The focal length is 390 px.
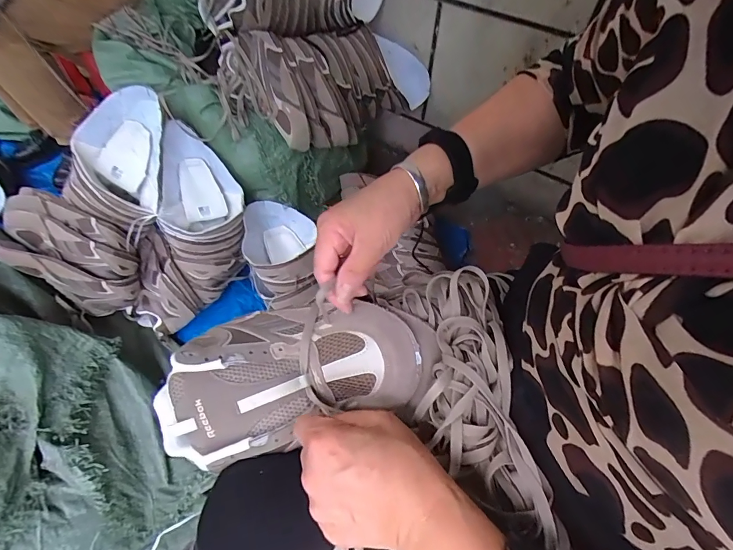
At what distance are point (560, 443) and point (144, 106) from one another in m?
0.92

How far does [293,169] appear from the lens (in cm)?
89.9

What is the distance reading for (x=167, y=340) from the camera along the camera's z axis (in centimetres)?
86.3

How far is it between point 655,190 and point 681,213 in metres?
0.02

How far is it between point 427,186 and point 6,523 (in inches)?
29.91

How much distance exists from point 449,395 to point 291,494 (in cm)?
16.3

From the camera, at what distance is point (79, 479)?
2.060 ft

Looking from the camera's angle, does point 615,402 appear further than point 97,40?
No

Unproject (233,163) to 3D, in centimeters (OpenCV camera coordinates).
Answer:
(-29.7, -24.9, 85.9)

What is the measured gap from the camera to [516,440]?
0.914 feet

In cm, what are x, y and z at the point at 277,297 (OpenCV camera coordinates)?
(-18.4, 4.6, 79.5)

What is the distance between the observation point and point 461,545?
20.2 cm

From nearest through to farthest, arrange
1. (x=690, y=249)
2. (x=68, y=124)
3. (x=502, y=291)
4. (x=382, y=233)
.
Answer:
(x=690, y=249) < (x=382, y=233) < (x=502, y=291) < (x=68, y=124)

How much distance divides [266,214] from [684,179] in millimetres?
870

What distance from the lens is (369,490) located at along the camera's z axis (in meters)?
0.23

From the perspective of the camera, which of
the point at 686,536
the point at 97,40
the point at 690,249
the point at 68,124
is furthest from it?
the point at 68,124

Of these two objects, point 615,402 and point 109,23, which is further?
point 109,23

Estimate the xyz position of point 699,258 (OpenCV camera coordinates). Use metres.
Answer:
(0.123, -0.006, 0.142)

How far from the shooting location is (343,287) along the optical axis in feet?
1.08

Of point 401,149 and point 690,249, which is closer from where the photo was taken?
point 690,249

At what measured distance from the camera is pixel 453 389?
0.970 ft

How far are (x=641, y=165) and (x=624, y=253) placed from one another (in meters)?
0.04

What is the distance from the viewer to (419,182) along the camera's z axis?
32.4cm
